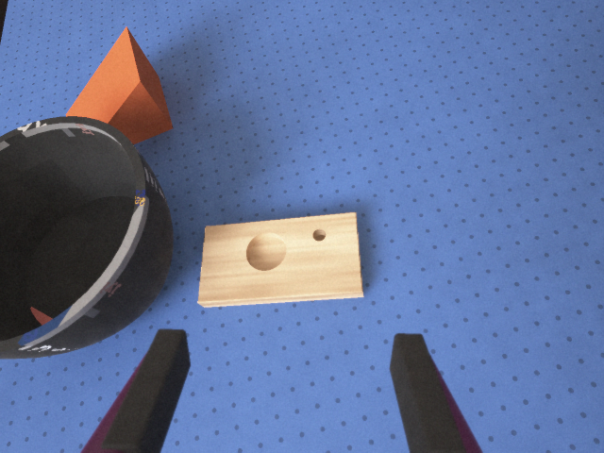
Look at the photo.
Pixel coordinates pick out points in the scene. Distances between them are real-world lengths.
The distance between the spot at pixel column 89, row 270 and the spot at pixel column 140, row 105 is 9.9 cm.
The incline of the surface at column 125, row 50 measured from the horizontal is 30°.
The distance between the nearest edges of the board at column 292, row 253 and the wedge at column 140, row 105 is 8.4 cm.
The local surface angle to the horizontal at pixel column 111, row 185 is 66°.
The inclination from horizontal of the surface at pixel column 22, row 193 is 76°.
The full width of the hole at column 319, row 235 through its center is 0.7 cm.
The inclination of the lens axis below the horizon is 63°.
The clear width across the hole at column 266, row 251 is 2.1 cm.
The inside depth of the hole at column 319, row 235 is 0.7 cm.
